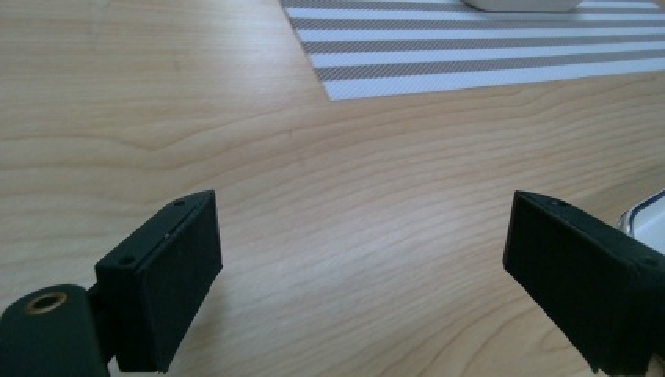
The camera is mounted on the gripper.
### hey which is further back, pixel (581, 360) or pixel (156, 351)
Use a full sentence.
Comparing pixel (581, 360) with pixel (156, 351), the object at greater depth is pixel (581, 360).

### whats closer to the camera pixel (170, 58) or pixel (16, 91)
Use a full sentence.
Measured from the camera, the closer of pixel (170, 58) and pixel (16, 91) is pixel (16, 91).

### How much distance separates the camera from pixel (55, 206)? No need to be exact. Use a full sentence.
Seen from the camera, pixel (55, 206) lies at a depth of 0.11m.

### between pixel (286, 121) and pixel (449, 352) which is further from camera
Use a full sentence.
Given pixel (286, 121) and pixel (449, 352), the farther one from the lens is pixel (286, 121).

